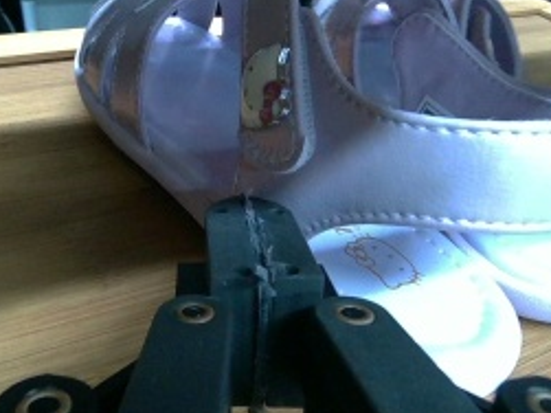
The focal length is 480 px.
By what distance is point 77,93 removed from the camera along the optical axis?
17.7 centimetres

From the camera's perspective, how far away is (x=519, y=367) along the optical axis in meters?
0.12

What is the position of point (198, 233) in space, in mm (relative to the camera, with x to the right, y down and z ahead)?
(-23, 8, 137)

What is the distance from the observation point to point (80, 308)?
11.0cm

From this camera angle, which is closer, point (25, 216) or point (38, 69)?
point (25, 216)

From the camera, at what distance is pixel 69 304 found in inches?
4.35

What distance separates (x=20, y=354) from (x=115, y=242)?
0.128 ft

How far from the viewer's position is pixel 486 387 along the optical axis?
0.10 m

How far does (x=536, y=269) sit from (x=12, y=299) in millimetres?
133

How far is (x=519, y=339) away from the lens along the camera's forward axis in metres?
0.11

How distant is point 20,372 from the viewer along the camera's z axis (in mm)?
96

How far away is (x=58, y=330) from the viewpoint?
0.10m

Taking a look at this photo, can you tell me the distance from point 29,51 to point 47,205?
0.09 metres

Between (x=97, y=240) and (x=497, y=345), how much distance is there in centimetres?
10.0

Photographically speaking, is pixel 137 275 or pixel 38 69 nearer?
pixel 137 275

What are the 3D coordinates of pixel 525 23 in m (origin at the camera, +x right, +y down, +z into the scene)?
(0.151, -0.112, 0.318)

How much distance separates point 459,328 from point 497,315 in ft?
0.03

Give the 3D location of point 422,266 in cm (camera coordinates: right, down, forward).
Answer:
(3.5, 1.5, 12.0)

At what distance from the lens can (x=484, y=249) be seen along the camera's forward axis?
13.4 centimetres

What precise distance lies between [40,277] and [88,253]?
0.046ft

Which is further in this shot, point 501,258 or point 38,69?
point 38,69
